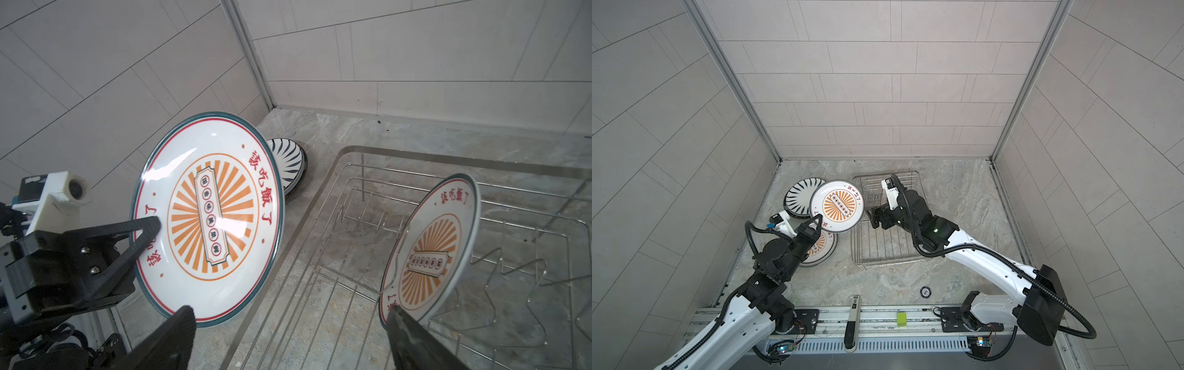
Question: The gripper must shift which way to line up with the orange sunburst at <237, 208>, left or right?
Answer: left

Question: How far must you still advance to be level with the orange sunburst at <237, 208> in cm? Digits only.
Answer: 10.2

